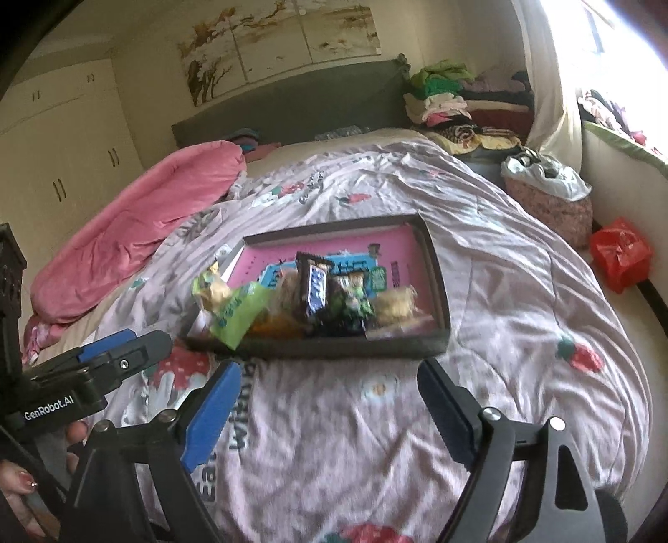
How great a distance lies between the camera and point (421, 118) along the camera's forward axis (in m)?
1.351

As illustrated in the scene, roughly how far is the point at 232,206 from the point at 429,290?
56.0 cm

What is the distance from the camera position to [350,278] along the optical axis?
246mm

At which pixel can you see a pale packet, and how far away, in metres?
[394,307], 0.228 metres

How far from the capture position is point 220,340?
0.240m

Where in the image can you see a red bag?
(620,255)

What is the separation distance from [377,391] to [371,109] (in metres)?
2.071

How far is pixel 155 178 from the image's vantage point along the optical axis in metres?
0.721

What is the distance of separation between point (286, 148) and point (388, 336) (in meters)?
1.801

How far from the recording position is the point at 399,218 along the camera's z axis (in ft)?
1.203

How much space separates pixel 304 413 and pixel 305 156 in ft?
4.215

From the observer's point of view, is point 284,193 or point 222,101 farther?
point 222,101

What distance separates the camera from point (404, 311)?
22.4cm

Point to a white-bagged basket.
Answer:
[547, 188]

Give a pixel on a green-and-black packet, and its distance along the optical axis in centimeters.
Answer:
[348, 298], 22.5 centimeters

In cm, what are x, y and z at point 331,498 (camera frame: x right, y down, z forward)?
(0.0, 15.2, 14.4)

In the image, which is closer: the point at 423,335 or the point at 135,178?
the point at 423,335

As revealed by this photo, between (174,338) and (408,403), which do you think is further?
(174,338)

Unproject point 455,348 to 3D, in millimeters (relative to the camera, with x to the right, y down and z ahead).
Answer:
(117, 53, 218)

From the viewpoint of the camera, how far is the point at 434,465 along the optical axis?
143 mm

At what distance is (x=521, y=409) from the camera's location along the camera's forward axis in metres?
0.154
